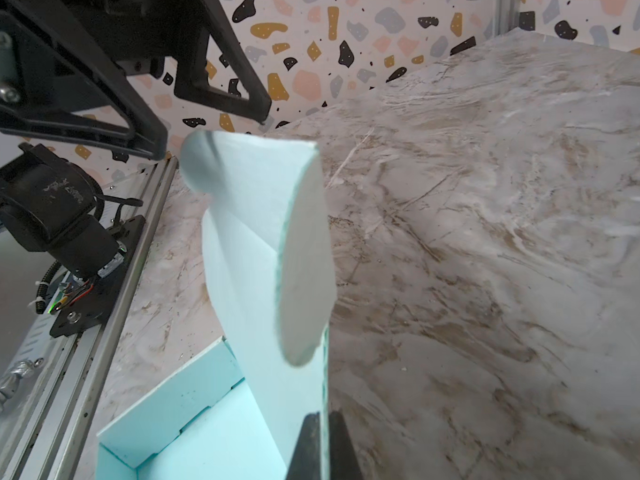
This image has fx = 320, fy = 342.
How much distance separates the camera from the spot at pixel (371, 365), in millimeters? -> 230 mm
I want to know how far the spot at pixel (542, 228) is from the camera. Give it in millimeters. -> 270 mm
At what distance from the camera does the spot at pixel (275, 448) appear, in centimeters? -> 20.7 cm
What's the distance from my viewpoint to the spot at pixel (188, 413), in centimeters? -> 23.7 cm
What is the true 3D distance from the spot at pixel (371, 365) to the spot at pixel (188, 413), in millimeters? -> 142 mm
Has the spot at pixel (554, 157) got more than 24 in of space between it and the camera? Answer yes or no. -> No
